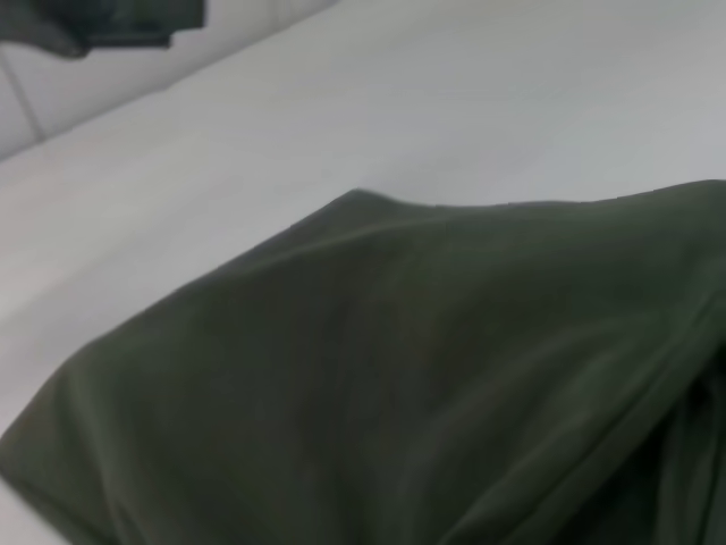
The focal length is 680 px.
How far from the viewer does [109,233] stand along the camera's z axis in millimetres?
524

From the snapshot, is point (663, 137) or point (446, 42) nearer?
point (663, 137)

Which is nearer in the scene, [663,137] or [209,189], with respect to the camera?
[663,137]

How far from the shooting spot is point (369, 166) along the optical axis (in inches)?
19.84

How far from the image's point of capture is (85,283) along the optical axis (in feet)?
1.505

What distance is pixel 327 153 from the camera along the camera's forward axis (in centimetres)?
54.9

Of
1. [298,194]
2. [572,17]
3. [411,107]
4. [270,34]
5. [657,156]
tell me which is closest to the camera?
[657,156]

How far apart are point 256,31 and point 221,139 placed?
42.8 centimetres

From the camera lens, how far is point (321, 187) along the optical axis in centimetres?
49.2

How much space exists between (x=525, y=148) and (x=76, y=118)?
631 millimetres

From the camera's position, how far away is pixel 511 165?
1.444ft

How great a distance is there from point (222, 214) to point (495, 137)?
0.664ft

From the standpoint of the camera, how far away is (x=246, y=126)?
674 millimetres

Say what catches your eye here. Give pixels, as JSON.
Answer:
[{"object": "shirt", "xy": [431, 387]}]

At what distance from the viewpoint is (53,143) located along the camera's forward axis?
819 mm

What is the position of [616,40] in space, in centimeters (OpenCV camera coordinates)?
(21.2, -20.1, 59.5)

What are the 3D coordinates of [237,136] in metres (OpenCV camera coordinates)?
(-0.125, -0.131, 0.653)

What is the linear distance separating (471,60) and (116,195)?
34.9 cm
